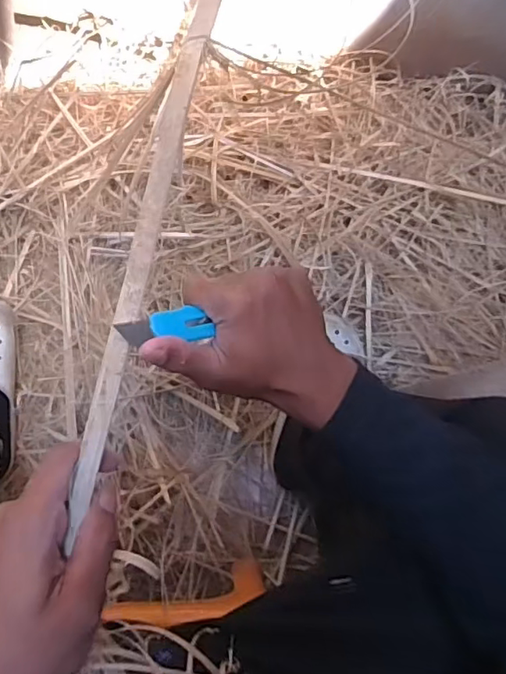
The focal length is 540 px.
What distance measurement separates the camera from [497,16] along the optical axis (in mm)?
865

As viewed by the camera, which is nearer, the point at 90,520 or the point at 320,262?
the point at 90,520

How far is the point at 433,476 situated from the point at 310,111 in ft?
2.304

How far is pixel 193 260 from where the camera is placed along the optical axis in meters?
0.871

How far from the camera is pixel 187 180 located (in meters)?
0.839

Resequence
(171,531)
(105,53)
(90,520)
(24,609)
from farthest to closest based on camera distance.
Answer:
(105,53)
(171,531)
(90,520)
(24,609)

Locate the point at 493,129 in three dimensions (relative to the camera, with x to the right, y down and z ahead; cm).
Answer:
(41.5, -38.2, 99.6)

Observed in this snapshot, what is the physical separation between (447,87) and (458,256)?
0.299 metres

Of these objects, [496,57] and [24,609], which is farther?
[496,57]

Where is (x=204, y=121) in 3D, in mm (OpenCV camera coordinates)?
(-84, -376, 869)

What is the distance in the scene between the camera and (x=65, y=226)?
2.747 ft

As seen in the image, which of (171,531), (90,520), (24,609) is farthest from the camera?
(171,531)

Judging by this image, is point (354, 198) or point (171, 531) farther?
point (354, 198)

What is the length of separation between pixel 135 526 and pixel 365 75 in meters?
0.803

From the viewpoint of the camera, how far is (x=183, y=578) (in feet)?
2.632

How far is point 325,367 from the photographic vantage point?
370mm

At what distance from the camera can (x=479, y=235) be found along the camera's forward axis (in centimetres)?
97.7

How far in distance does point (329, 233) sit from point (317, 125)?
19.0cm

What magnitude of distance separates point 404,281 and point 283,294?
63.4 centimetres

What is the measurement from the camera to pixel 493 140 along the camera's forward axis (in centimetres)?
98.9

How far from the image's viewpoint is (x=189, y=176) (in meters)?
0.835

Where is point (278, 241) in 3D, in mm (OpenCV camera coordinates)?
(35, -163, 868)

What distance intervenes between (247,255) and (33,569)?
662 mm
